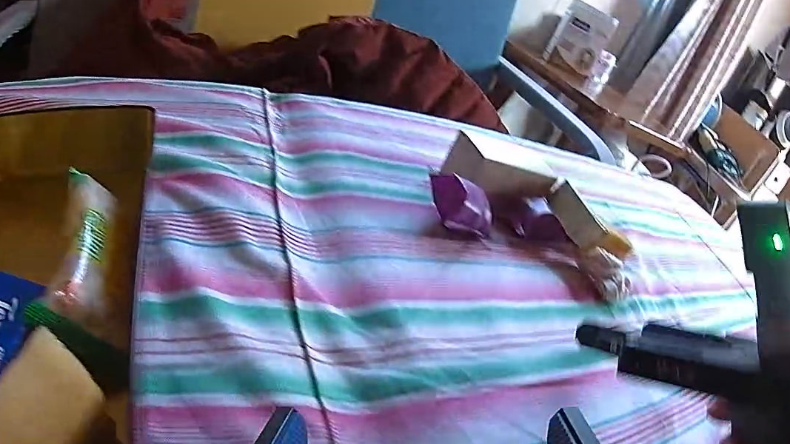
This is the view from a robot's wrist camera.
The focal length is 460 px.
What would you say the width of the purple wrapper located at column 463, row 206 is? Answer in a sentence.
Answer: A gripper closing on the purple wrapper located at column 463, row 206 needs an opening of about 4.2 centimetres.
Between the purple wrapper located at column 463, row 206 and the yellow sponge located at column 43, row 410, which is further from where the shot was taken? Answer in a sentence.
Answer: Given the yellow sponge located at column 43, row 410 and the purple wrapper located at column 463, row 206, the farther one from the lens is the purple wrapper.
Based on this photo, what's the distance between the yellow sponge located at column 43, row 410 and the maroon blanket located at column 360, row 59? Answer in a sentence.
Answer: The actual distance between the yellow sponge located at column 43, row 410 and the maroon blanket located at column 360, row 59 is close to 63.3 centimetres.
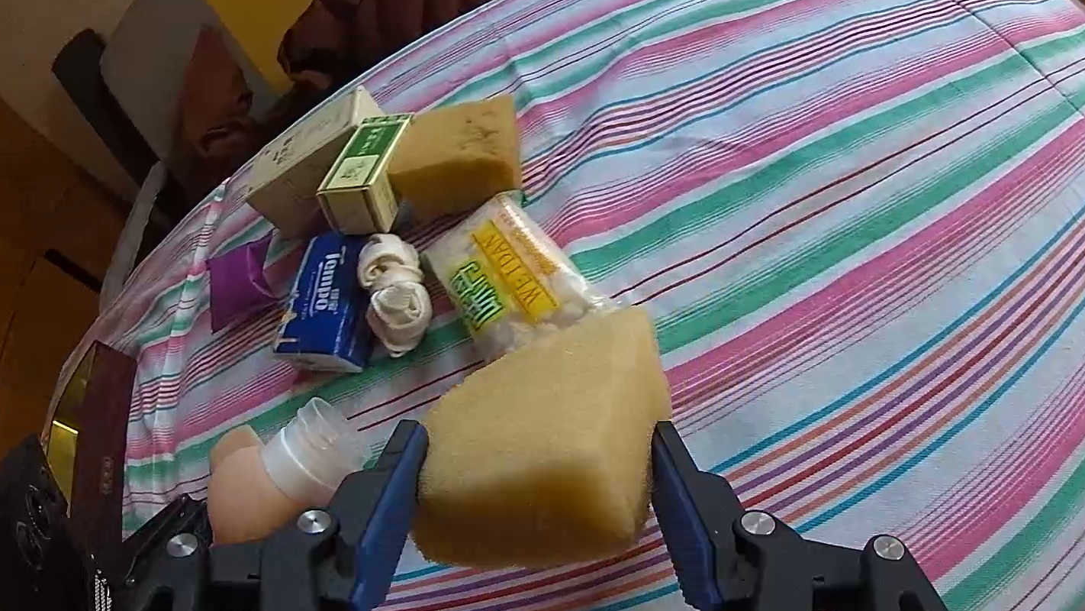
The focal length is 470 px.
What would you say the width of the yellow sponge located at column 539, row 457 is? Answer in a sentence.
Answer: A gripper closing on the yellow sponge located at column 539, row 457 needs an opening of about 5.6 centimetres.
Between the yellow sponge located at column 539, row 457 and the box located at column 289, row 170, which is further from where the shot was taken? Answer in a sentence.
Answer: Given the box located at column 289, row 170 and the yellow sponge located at column 539, row 457, the farther one from the lens is the box.
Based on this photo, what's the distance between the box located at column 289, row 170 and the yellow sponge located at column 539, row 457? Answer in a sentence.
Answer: The actual distance between the box located at column 289, row 170 and the yellow sponge located at column 539, row 457 is close to 24.9 centimetres.
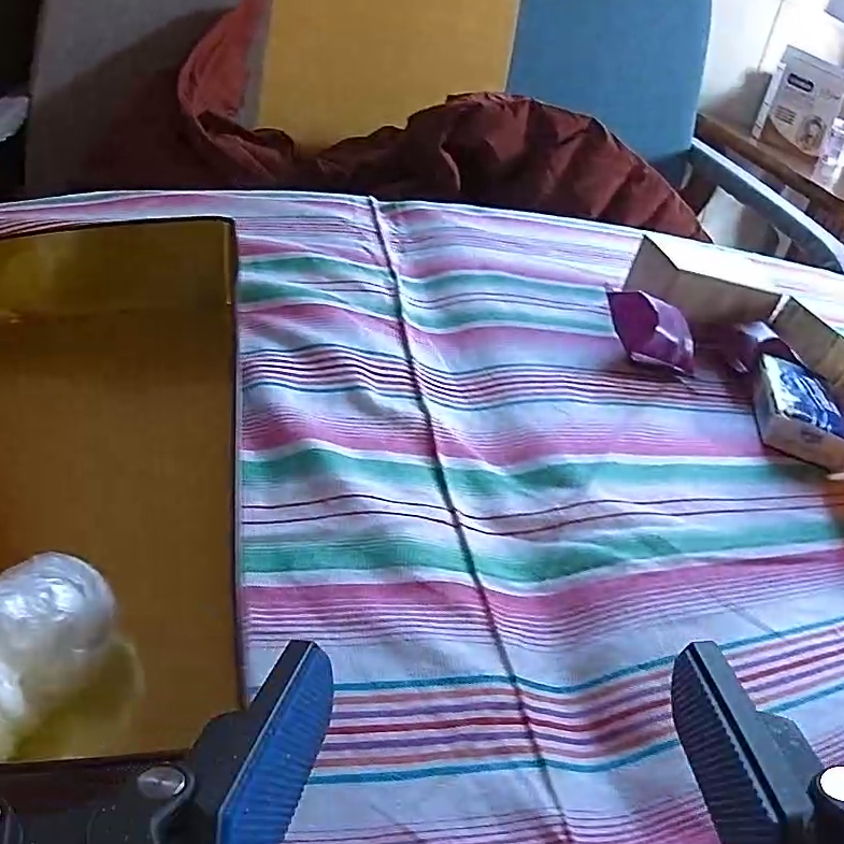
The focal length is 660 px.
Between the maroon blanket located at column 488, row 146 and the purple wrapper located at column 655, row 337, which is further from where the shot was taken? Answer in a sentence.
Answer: Given the purple wrapper located at column 655, row 337 and the maroon blanket, the farther one from the lens is the maroon blanket.
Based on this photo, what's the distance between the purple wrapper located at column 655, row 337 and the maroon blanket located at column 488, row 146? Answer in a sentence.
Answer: The actual distance between the purple wrapper located at column 655, row 337 and the maroon blanket located at column 488, row 146 is close to 40.8 centimetres.
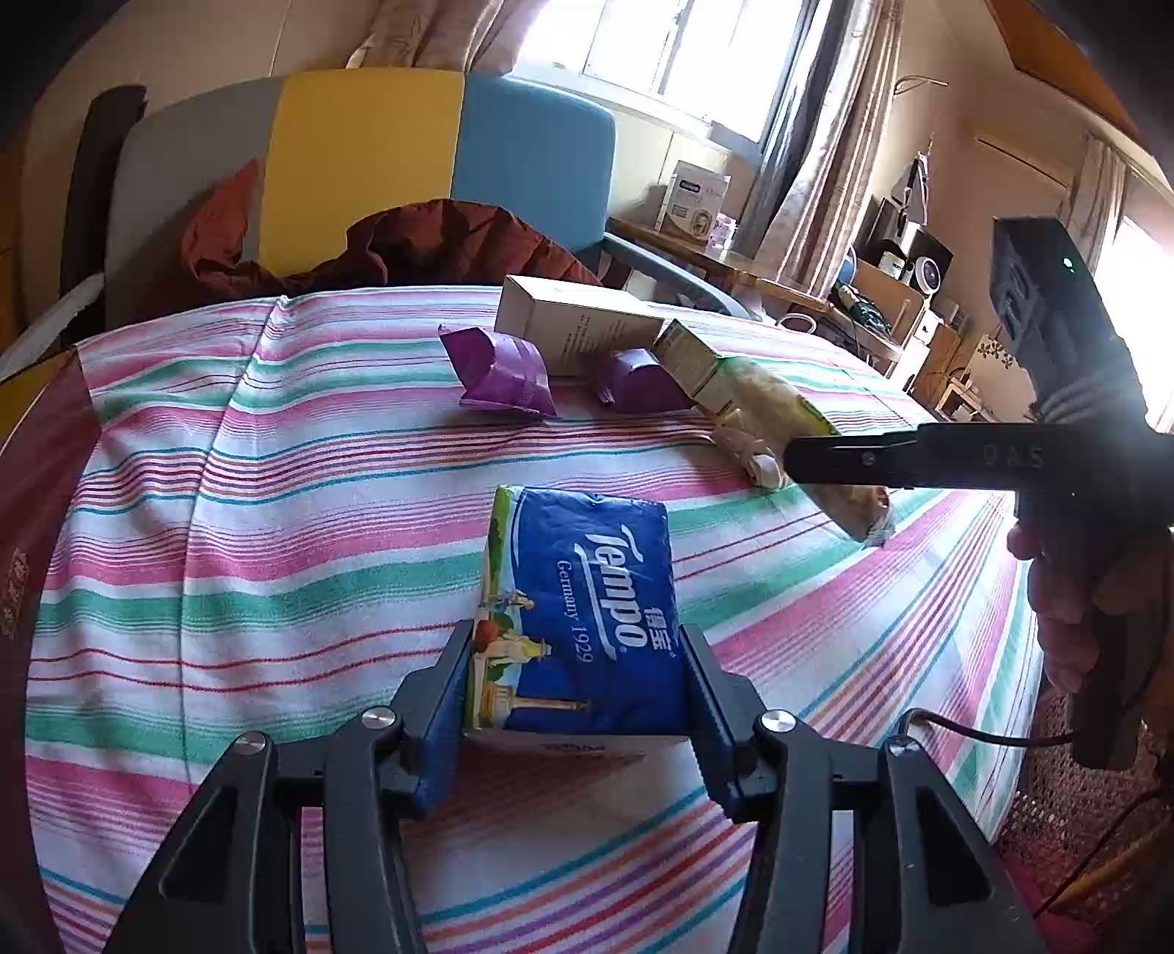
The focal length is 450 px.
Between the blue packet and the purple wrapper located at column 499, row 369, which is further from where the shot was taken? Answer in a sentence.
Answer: Given the purple wrapper located at column 499, row 369 and the blue packet, the farther one from the lens is the purple wrapper.
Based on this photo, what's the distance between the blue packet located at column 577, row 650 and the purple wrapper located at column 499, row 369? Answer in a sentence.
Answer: The actual distance between the blue packet located at column 577, row 650 and the purple wrapper located at column 499, row 369 is close to 13.7 centimetres.
